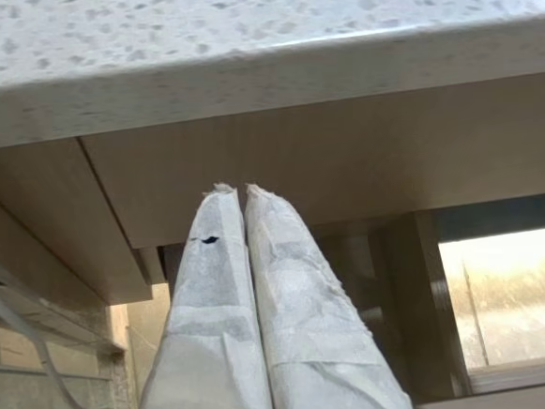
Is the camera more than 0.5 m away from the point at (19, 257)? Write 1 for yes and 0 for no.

0

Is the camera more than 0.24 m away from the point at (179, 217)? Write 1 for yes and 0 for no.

1

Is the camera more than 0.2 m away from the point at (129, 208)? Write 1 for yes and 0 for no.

1

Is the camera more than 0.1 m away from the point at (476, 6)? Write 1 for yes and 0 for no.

1

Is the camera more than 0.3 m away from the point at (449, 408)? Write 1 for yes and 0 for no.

1

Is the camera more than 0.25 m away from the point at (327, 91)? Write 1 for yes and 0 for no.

0

